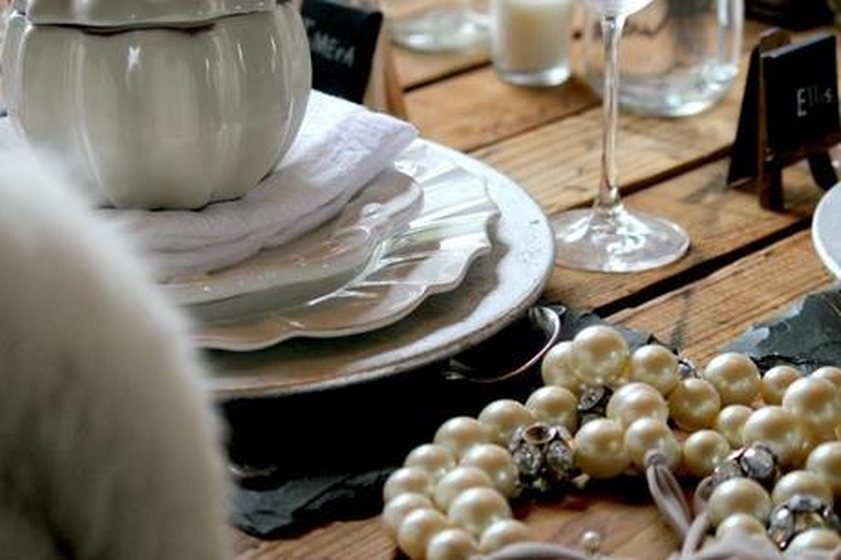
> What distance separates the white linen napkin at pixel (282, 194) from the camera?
51.4 inches
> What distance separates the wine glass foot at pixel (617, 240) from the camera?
58.0 inches
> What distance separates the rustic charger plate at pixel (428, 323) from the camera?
49.5 inches
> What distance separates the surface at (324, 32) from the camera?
63.8 inches
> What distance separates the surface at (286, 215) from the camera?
50.8 inches
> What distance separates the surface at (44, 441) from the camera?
36.6 inches
